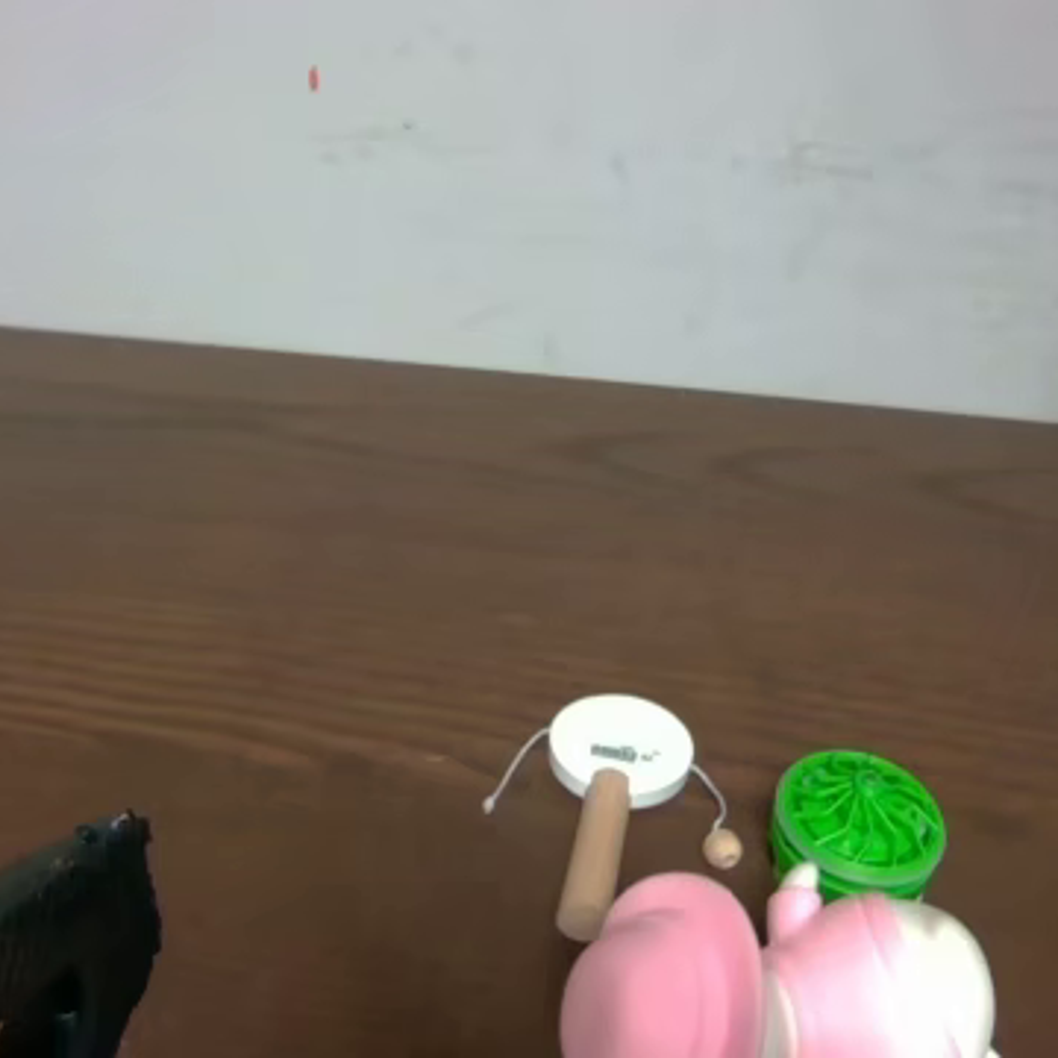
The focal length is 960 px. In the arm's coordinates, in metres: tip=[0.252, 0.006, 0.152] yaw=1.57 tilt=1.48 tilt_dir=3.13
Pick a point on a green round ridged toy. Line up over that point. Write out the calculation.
Green round ridged toy: at (853, 818)
Going straight down, the gripper lands: below the picture
Gap right in the picture ≈ 0.090 m
Gap up in the picture ≈ 0.138 m
Picture right, in the arm's axes = (cos(yaw), sin(yaw)) = (cos(1.57), sin(1.57)) = (0.001, 1.000)
Picture up, in the arm's axes = (-sin(yaw), cos(yaw)) = (-1.000, 0.001)
Move = gap right × picture right + gap up × picture up = 0.090 × (0.001, 1.000) + 0.138 × (-1.000, 0.001) = (-0.138, 0.090) m
Target = tip + move = (0.252, 0.006) + (-0.138, 0.090) = (0.114, 0.096) m
Distance to move = √((-0.138)² + 0.090²) = 0.165 m
Lined up before moving (within 0.02 m)? 0.165 ≥ 0.02, so no
